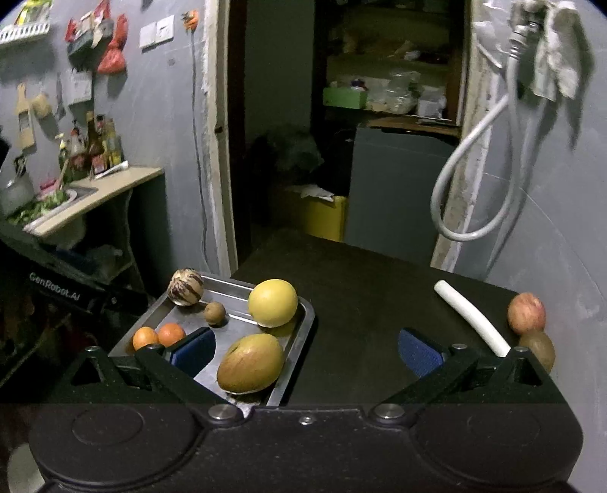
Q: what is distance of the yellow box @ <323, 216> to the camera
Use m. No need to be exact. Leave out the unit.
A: 1.76
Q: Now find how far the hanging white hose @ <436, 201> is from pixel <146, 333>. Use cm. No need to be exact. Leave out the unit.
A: 55
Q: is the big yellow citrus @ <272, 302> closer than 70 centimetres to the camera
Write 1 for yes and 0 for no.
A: 1
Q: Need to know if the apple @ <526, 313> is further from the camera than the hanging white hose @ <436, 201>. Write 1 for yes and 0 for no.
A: 0
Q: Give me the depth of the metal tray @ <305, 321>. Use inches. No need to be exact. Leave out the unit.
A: 14
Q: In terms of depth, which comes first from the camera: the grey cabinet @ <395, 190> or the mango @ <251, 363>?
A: mango
